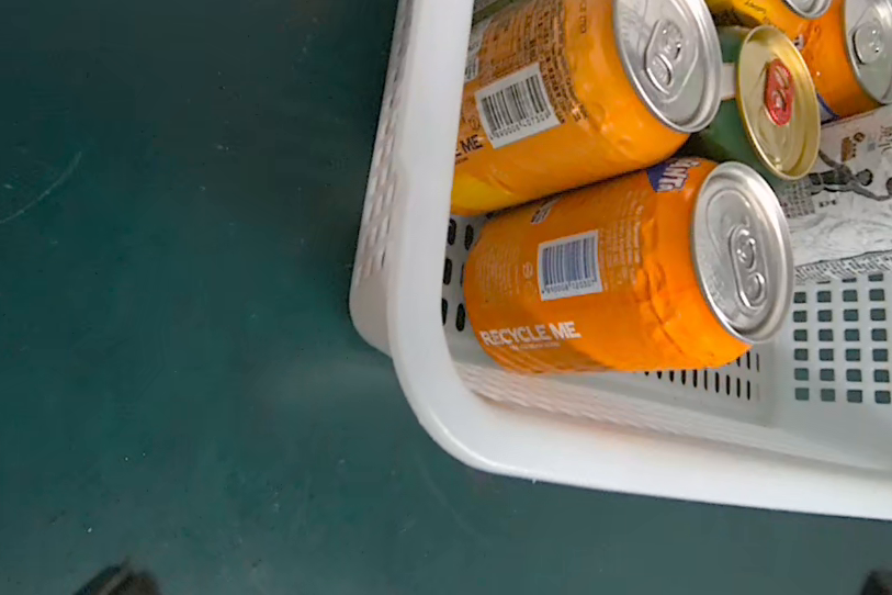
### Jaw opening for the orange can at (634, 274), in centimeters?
About 5.9 centimeters

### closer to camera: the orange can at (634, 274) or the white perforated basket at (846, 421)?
The orange can

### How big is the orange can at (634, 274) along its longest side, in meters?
About 0.117 meters

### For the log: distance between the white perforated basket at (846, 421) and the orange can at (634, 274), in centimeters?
About 23.6 centimeters

